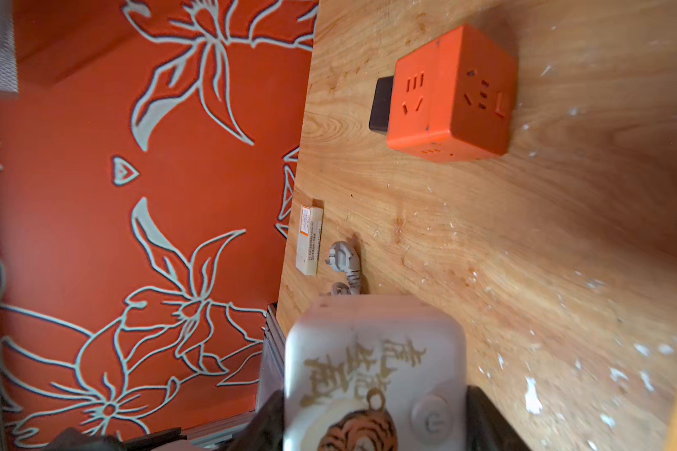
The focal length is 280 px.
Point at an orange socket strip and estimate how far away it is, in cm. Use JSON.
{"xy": [453, 94], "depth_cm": 15.8}
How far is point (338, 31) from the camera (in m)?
0.406
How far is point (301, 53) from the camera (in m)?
0.534
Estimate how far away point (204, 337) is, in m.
0.595
